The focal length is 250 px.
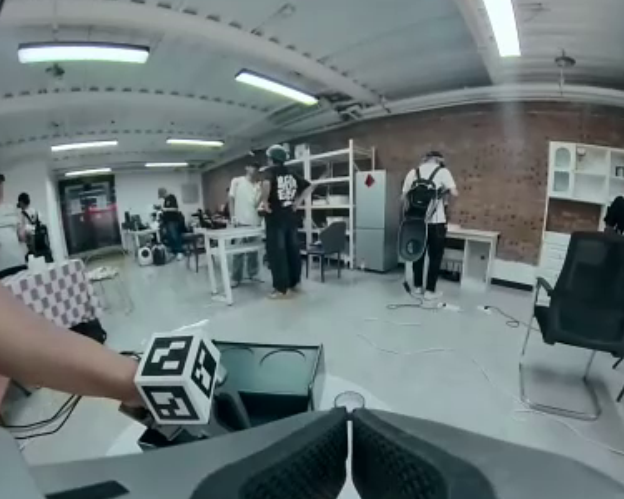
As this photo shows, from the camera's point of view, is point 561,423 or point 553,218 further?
point 553,218

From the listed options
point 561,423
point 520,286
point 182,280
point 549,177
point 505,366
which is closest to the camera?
point 561,423

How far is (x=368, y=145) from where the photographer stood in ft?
14.690

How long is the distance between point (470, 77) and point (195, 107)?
4.660 metres

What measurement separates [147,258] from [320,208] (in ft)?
13.787

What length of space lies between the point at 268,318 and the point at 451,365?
176.8 cm

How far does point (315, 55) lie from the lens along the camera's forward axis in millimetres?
2978

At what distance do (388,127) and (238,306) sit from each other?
3767 mm

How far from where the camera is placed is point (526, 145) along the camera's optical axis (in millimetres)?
2636

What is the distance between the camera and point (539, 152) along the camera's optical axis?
8.268ft

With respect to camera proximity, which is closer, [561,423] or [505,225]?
[561,423]

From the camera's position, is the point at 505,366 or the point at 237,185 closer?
the point at 505,366

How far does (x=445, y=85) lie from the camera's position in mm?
3374

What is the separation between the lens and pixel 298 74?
134.55 inches

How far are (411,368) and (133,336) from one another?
8.549 feet

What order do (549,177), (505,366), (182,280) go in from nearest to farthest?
(505,366) → (549,177) → (182,280)

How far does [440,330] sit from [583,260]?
143.7 cm

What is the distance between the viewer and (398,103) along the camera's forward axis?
3512 mm

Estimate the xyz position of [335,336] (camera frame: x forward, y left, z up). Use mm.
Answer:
(2072, -191, -751)

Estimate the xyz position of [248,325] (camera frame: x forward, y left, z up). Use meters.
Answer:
(2.394, 0.633, -0.730)

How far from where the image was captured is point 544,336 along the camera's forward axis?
3.114 feet

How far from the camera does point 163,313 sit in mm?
2795

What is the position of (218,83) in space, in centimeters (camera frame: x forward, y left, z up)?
(362.6, 150.2, 260.4)
